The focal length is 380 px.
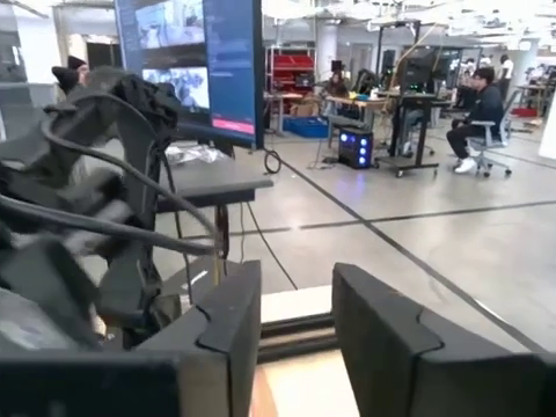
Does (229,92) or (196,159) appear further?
(196,159)

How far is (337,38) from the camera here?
5.376 metres

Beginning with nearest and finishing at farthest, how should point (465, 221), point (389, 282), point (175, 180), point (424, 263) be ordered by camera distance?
point (175, 180) < point (389, 282) < point (424, 263) < point (465, 221)

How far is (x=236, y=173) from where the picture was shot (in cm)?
108.7

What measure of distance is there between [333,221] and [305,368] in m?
2.814

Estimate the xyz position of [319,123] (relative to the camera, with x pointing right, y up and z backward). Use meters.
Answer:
(0.636, 1.332, -5.944)

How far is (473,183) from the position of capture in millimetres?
4527

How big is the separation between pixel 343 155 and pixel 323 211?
1813 mm

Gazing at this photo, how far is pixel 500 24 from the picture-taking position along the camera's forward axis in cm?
516.3

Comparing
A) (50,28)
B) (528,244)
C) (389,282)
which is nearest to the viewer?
(389,282)

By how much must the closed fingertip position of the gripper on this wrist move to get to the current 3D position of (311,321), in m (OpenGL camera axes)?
(0.052, -0.179, -0.556)

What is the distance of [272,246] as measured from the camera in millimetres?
2885

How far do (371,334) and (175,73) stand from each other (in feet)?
3.398

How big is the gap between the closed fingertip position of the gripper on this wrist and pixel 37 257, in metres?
0.139

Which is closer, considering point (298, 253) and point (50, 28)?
point (298, 253)

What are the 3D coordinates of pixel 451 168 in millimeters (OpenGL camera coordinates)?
(2293, 531, -5103)

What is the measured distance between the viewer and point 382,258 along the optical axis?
9.016 ft

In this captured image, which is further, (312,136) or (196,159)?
(312,136)

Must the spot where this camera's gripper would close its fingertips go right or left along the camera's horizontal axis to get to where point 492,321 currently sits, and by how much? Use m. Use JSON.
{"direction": "right", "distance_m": 1.175}

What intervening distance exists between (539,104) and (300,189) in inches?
164.59

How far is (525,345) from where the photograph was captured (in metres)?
1.934

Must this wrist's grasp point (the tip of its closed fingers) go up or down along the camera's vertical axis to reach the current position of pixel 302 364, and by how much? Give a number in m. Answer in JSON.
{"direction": "down", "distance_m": 0.224}

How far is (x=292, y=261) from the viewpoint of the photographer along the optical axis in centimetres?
268.4

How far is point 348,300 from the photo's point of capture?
90mm

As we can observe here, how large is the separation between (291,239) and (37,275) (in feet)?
9.353

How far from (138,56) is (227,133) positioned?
0.523m

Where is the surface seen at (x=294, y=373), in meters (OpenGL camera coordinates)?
(0.025, -0.250, -0.570)
